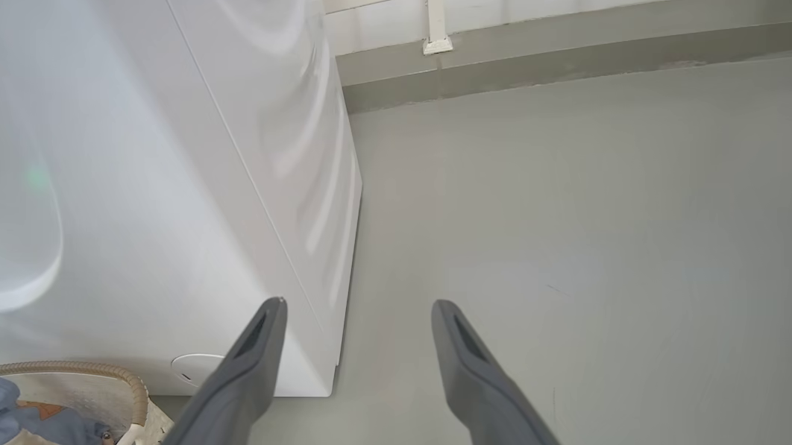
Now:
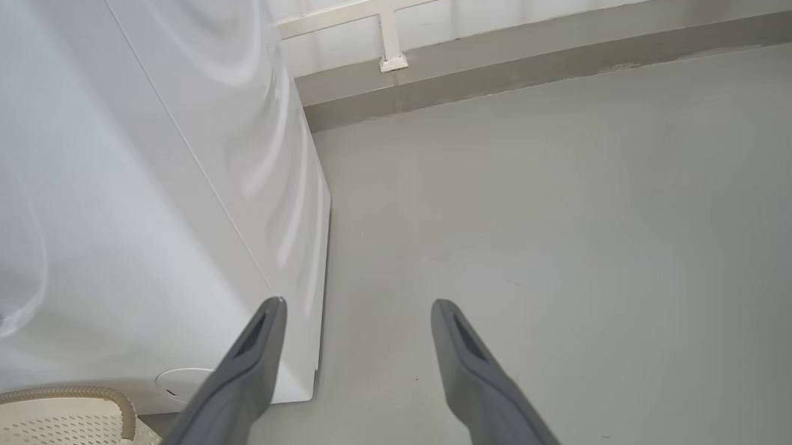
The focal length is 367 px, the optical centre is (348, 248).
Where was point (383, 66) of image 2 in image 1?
[426, 48]
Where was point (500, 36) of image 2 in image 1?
[553, 23]
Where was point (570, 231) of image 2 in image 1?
[622, 239]
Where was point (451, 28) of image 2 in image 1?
[501, 12]
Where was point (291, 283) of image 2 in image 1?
[317, 272]
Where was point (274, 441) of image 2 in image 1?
[288, 437]
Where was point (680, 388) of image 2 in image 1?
[740, 424]
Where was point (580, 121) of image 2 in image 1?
[638, 119]
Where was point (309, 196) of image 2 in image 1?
[340, 181]
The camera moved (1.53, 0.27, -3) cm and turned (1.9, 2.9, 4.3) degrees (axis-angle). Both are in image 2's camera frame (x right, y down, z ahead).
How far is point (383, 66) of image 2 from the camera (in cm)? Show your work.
In image 1: (426, 48)
Lens distortion: small
Without the rotation = (426, 48) rotated by (-1.9, -2.9, -4.3) degrees = (391, 61)
Shift in x = 391 - 383 = 8 px, too small to triangulate
Depth by eye: about 89.9 cm
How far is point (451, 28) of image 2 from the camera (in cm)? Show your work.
In image 1: (501, 12)
Lens distortion: small
Without the rotation = (501, 12) rotated by (-1.9, -2.9, -4.3) degrees = (460, 23)
Shift in x = 460 - 451 = 9 px, too small to triangulate
Depth by eye: about 97.4 cm
